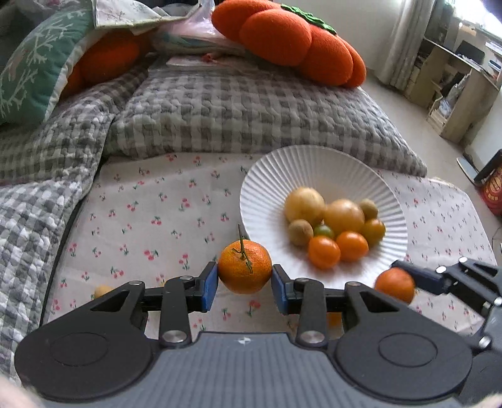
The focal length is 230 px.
Between the stemmed tangerine and the pumpkin cushion, which is further from where the shot was taken?
The pumpkin cushion
What width must the gripper clear to close on the stemmed tangerine?
About 1.4 in
Give me the range from the camera to the grey checked quilt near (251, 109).
About 13.0 in
